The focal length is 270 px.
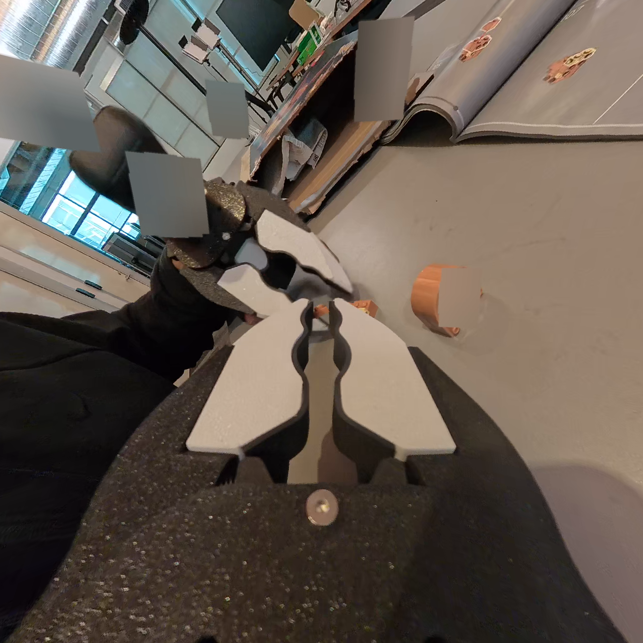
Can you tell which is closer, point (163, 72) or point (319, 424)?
point (319, 424)

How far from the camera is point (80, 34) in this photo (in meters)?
3.42

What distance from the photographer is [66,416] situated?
0.740 ft

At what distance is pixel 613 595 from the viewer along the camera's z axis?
78mm

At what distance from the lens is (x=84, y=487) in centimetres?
19.6

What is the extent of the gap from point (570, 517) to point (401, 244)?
178mm

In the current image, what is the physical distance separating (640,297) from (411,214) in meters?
0.15

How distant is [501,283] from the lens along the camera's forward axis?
0.14 metres

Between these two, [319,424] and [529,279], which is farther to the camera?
[319,424]

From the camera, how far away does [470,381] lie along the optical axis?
132 mm

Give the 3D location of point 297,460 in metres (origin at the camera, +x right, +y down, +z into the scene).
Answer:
(-0.016, 0.095, 0.185)

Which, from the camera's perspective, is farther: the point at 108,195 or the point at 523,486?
the point at 108,195

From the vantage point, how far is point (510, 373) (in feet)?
0.40

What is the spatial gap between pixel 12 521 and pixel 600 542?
0.29 m

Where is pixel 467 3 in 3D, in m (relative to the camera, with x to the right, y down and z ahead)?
(0.183, -0.399, 0.338)

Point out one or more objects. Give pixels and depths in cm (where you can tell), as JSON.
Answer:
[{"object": "small brown plate", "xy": [320, 310], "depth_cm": 14.8}, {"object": "assembly", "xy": [367, 308]}]

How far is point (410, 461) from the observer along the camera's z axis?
0.06 meters

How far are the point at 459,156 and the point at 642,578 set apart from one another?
248mm
